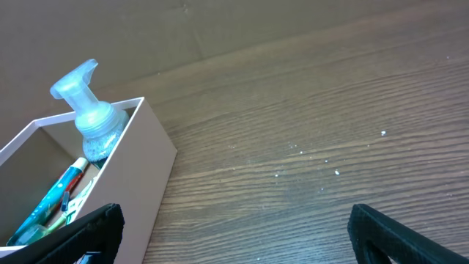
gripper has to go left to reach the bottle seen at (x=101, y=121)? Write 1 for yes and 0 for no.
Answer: 1
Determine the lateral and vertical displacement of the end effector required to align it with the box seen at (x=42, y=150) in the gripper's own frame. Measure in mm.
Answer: Left by 280 millimetres, down by 98 millimetres.
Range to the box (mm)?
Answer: 345 millimetres.
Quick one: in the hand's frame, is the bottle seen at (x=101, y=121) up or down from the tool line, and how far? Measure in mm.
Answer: Down by 26 millimetres.
